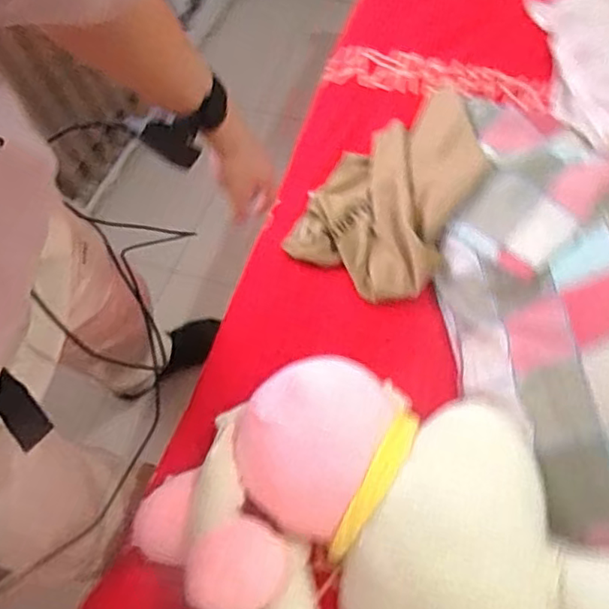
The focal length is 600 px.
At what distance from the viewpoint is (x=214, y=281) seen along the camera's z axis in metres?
1.626

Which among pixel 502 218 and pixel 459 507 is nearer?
pixel 459 507

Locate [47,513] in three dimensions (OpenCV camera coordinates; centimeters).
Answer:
(-29.2, 23.4, 81.2)

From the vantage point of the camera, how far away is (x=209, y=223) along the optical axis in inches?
61.26

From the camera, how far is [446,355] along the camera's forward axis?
984 millimetres

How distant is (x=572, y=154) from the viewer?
3.266 ft

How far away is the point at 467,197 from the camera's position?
98.3 cm

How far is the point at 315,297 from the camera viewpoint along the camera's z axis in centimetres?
106.4

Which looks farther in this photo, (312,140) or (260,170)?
(312,140)

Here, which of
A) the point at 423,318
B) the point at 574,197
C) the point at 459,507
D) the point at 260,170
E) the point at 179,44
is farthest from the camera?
the point at 423,318

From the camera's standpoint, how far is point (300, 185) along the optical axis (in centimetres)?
133.5

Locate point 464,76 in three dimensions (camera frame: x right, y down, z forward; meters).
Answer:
(0.346, -0.492, 1.197)

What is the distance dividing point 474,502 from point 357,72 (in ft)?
2.905

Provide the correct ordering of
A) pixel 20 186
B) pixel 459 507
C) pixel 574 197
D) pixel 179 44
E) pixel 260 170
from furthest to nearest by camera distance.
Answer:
pixel 574 197 → pixel 459 507 → pixel 260 170 → pixel 179 44 → pixel 20 186

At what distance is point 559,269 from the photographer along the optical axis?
0.859m

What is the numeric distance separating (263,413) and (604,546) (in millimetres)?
457

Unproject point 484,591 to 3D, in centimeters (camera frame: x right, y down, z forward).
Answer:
(22.8, 34.6, 78.3)

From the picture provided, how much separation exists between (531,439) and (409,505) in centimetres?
18.7

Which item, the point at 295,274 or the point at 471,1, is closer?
the point at 295,274

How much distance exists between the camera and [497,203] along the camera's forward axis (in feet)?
3.122

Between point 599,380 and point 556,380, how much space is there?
0.061m

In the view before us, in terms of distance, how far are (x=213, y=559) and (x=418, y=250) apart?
0.544 m

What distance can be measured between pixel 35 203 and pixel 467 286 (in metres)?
0.737
